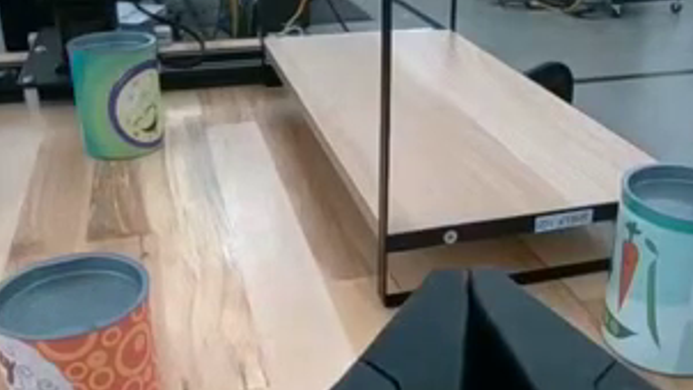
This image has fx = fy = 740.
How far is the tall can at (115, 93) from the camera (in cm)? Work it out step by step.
True size ≈ 9.5 cm
Edge pixels: (111, 34), (120, 157)
Apparent size = √((120 - 111)² + (157 - 34)²) = 123 px
Distance = focal length · true size / apparent size = 740 · 9.5 / 123 = 57.2 cm
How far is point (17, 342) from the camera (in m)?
0.284
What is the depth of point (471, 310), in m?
0.088
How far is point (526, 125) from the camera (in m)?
0.538
